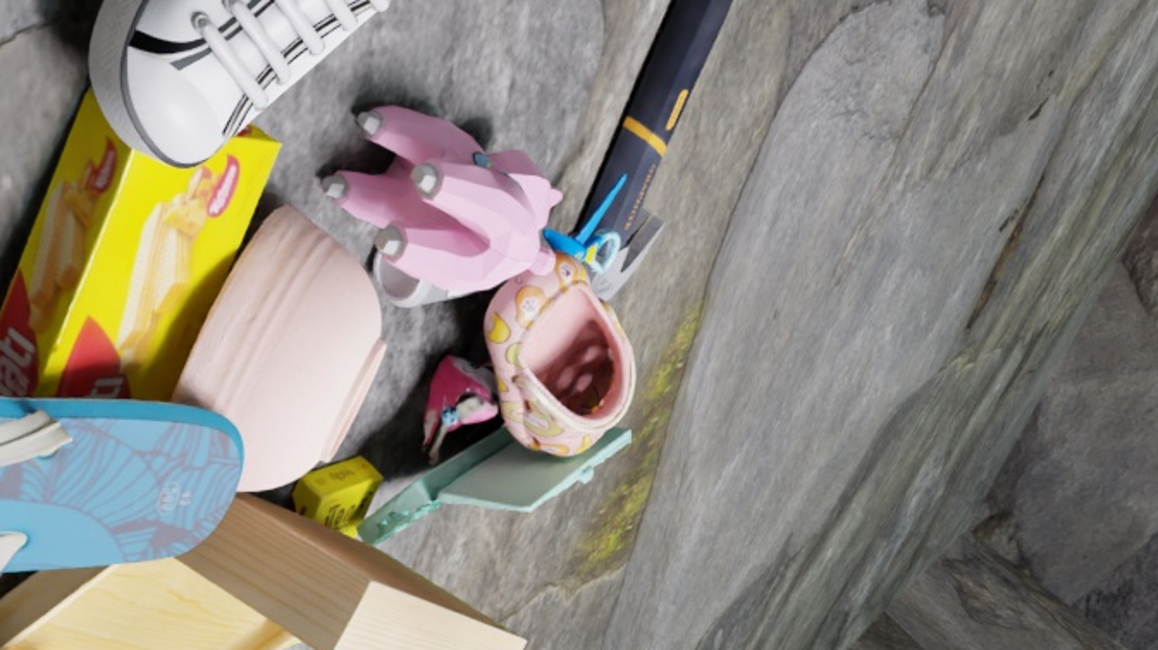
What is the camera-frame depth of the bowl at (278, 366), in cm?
79.0
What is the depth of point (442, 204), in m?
0.82
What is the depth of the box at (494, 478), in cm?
108.6
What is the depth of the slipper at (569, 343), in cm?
99.7
